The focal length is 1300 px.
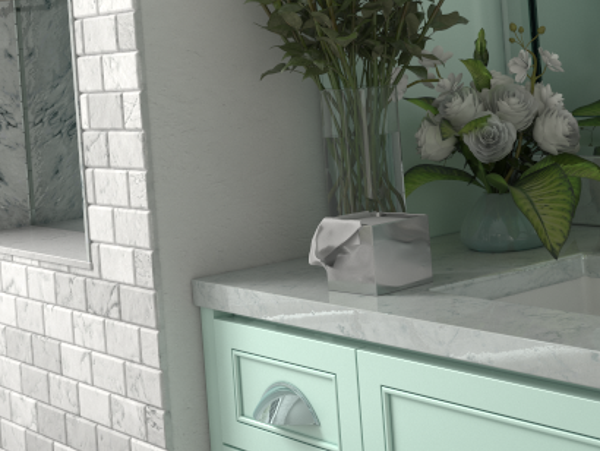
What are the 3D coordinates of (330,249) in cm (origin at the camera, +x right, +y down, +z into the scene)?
(5, 4, 202)

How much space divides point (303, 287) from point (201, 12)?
20.6 inches

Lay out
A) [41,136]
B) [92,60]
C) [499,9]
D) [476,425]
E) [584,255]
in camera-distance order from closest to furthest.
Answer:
[476,425] → [584,255] → [92,60] → [499,9] → [41,136]

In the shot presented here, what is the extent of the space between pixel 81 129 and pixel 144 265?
0.31 m

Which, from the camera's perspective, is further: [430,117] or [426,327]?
[430,117]

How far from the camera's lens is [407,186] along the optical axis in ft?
7.53

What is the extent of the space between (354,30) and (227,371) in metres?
0.61

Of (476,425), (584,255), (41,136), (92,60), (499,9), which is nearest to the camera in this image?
(476,425)

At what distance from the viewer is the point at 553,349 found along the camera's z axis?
5.13 ft

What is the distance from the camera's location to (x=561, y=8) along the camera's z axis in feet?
8.03

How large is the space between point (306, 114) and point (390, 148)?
297 millimetres

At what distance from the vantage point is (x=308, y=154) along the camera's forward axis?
7.88ft

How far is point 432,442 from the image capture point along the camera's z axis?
181 cm

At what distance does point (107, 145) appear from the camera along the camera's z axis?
7.64 feet

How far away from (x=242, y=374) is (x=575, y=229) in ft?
2.27

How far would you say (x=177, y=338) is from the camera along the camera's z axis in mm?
2278

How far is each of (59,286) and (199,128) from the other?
0.49m

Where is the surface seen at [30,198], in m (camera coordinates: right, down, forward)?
(-0.62, -0.07, 3.10)

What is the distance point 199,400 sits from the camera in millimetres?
2310

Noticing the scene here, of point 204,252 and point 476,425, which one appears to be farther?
point 204,252

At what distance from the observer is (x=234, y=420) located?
2.23 m

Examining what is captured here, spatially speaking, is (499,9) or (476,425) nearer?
(476,425)

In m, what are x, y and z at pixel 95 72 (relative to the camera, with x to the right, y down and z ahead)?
(-0.36, -0.27, 2.33)
